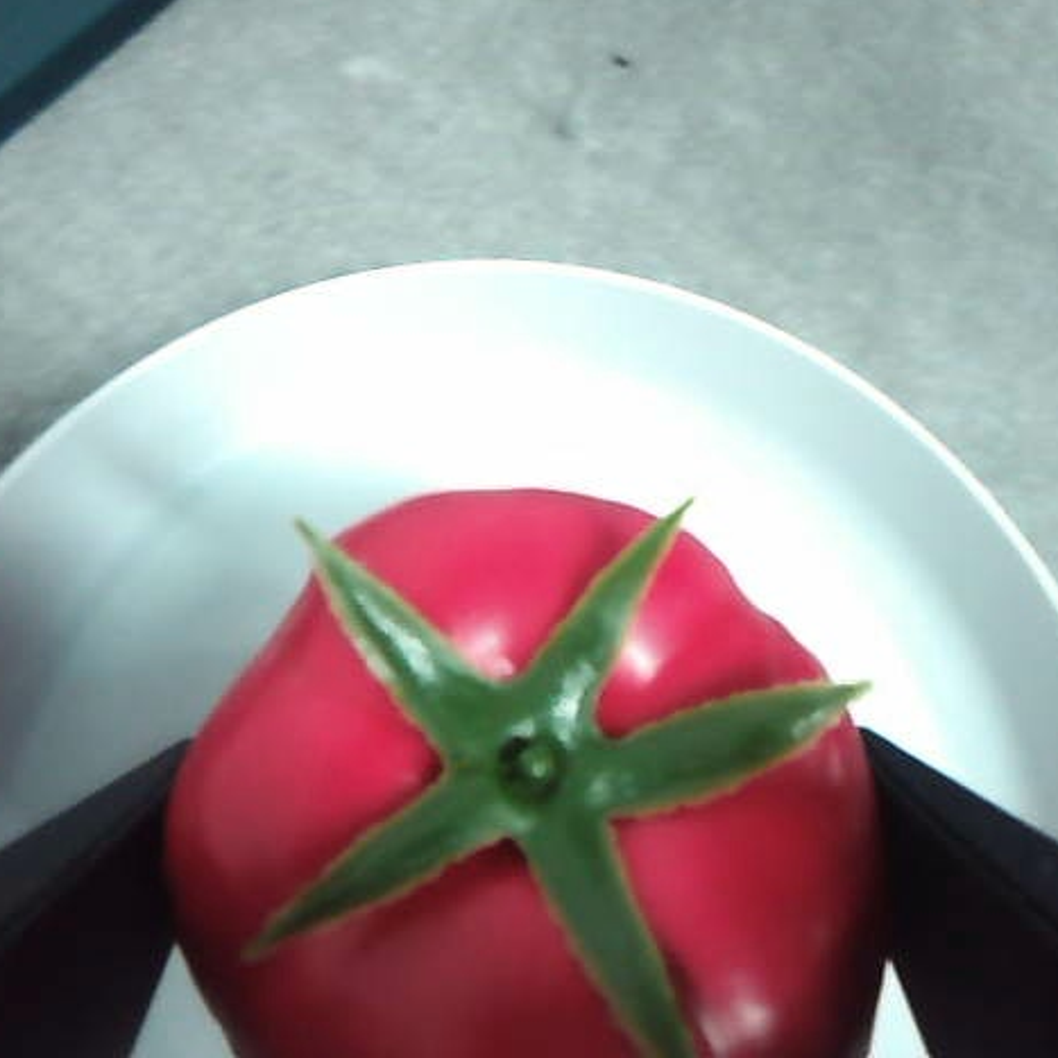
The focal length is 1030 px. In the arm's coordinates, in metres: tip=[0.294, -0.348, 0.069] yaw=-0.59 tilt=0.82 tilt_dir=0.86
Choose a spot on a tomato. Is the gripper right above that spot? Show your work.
Tomato: at (490, 954)
Spot straight below the gripper: (537, 762)
Offset right in the picture ≈ -0.007 m
Offset up in the picture ≈ -0.023 m
Picture right, in the arm's axes = (cos(yaw), sin(yaw)) = (cos(-0.59), sin(-0.59)) = (0.831, -0.556)
Picture up, in the arm's axes = (-sin(yaw), cos(yaw)) = (0.556, 0.831)
Move = offset right × picture right + offset up × picture up = -0.007 × (0.831, -0.556) + (-0.023) × (0.556, 0.831) = (-0.019, -0.015) m
Target = tip + move = (0.294, -0.348) + (-0.019, -0.015) = (0.275, -0.363) m
Length of the move = √((-0.019)² + (-0.015)²) = 0.024 m
Lined up (within 0.02 m)? 0.024 ≥ 0.02, so no
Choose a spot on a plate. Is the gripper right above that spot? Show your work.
Plate: at (75, 626)
Spot straight below the gripper: (537, 762)
Offset right in the picture ≈ -0.066 m
Offset up in the picture ≈ 0.026 m
Picture right, in the arm's axes = (cos(yaw), sin(yaw)) = (cos(-0.59), sin(-0.59)) = (0.831, -0.556)
Picture up, in the arm's axes = (-sin(yaw), cos(yaw)) = (0.556, 0.831)
Move = offset right × picture right + offset up × picture up = -0.066 × (0.831, -0.556) + 0.026 × (0.556, 0.831) = (-0.040, 0.058) m
Target = tip + move = (0.294, -0.348) + (-0.040, 0.058) = (0.254, -0.290) m
Length of the move = √((-0.040)² + 0.058²) = 0.070 m
Lined up (within 0.02 m)? 0.070 ≥ 0.02, so no
